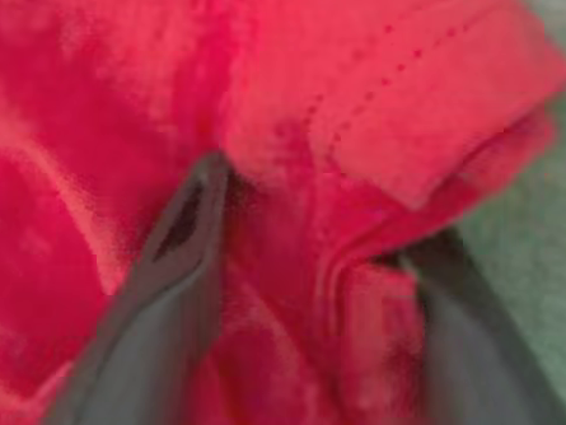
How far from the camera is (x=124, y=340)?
0.08m

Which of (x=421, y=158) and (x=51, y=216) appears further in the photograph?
(x=51, y=216)

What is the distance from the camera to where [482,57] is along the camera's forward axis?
0.07 meters

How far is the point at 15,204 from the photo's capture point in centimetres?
11.5

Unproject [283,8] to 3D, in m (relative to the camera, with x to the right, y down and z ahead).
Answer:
(0.000, -0.029, 0.086)

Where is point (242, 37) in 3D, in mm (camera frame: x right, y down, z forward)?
(-6, -26, 91)

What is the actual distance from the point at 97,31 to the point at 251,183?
0.116ft

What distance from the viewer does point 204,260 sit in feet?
0.28

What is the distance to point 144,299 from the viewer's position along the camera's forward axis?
80 millimetres

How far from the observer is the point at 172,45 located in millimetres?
95

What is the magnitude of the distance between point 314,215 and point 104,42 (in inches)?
1.73

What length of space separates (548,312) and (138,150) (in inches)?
2.66

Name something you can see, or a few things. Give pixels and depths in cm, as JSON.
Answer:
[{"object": "bunched red hem", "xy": [429, 92], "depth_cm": 7.6}]

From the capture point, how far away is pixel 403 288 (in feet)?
0.27

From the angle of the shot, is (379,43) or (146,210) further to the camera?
(146,210)

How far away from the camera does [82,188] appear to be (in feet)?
0.34

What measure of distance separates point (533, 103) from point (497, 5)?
13 mm
